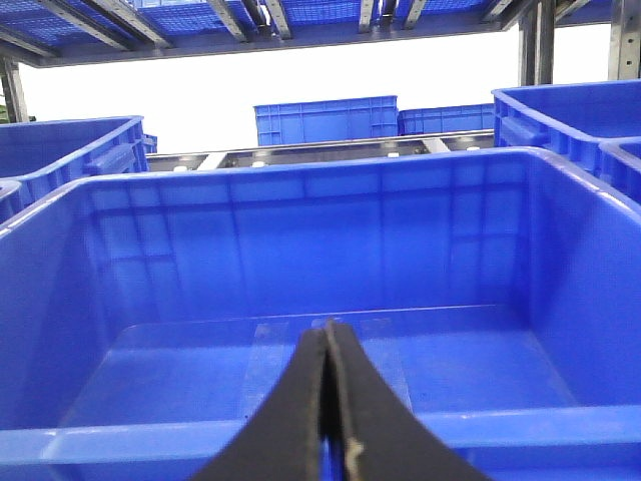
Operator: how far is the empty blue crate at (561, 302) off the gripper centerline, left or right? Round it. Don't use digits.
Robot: right: nineteen centimetres
